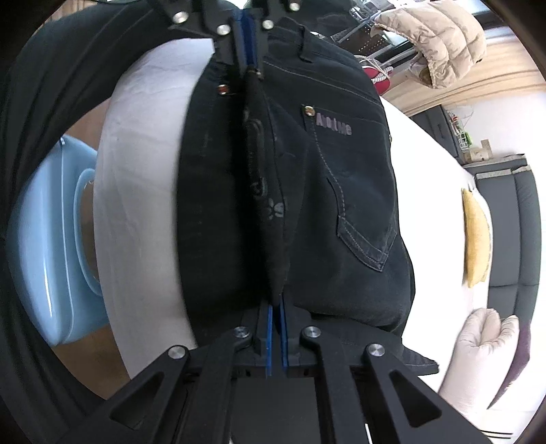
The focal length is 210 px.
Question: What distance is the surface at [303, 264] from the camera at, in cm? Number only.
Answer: 13.7

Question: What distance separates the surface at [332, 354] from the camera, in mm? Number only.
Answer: 64

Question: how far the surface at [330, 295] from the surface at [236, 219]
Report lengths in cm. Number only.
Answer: 8.2

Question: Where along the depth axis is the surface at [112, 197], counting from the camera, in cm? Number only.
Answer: 11.9

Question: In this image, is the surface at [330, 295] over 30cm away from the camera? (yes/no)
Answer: No

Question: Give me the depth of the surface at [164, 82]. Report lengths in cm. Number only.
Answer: 13.2

